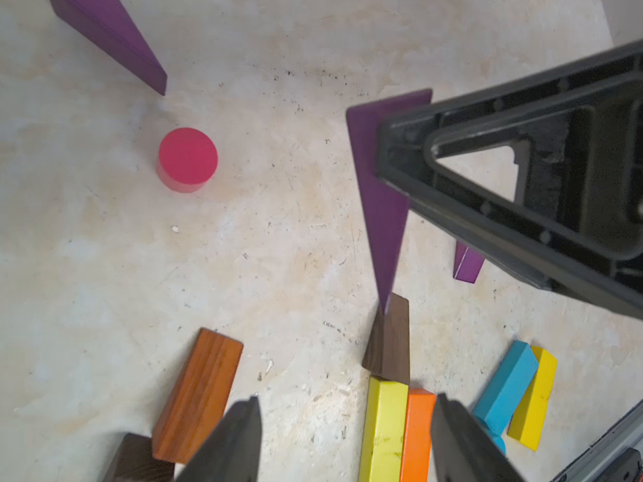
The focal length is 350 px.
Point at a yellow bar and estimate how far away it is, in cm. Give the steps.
Pixel: (385, 394)
Edges: (363, 441), (403, 445)
Size in pixels = sqrt((403 - 363)**2 + (445 - 441)**2) = 40 px
Physical size ~ 3.1 cm
Depth = focal length * physical size / size in pixels = 350 * 3.1 / 40 = 27.1 cm
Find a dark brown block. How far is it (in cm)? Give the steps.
Pixel: (385, 357)
Edges: (384, 378), (403, 297)
Size in pixels = sqrt((403 - 384)**2 + (378 - 297)**2) = 83 px
Physical size ~ 6.3 cm
Depth = focal length * physical size / size in pixels = 350 * 6.3 / 83 = 26.6 cm
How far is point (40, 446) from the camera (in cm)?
17.4
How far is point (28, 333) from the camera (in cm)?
17.5
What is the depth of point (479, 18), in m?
0.374
